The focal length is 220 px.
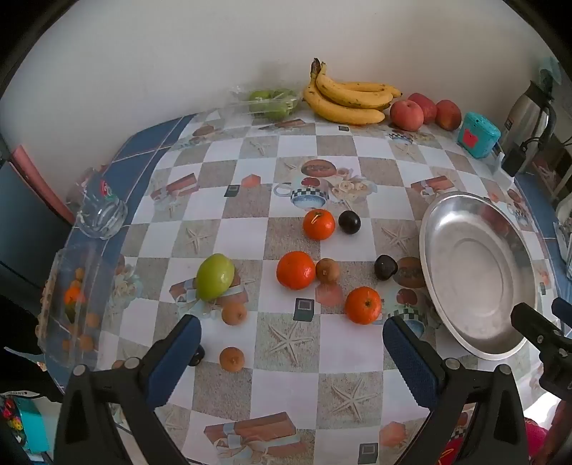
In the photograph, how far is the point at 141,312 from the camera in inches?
9.33

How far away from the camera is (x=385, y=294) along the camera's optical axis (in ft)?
0.737

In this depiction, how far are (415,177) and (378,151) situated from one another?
80mm

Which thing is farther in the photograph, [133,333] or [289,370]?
[133,333]

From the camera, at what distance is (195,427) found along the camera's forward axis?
6.61 inches

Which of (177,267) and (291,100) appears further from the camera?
(291,100)

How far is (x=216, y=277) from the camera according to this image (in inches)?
8.58

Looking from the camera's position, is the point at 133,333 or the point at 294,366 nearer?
the point at 294,366

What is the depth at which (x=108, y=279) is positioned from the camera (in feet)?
0.866

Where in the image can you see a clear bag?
(265, 100)

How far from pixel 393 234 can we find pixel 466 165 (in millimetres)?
276

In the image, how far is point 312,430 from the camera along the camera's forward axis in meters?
0.164

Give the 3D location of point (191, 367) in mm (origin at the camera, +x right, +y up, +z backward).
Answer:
(-110, -130, -204)

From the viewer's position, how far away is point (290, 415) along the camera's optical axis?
6.88 inches

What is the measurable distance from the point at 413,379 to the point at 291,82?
58.6 centimetres

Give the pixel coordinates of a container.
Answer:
(72, 308)

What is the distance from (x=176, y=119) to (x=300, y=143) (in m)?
0.417

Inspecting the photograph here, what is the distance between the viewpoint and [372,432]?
15.5 centimetres

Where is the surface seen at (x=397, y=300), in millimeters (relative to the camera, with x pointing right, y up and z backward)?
(120, -54, -220)
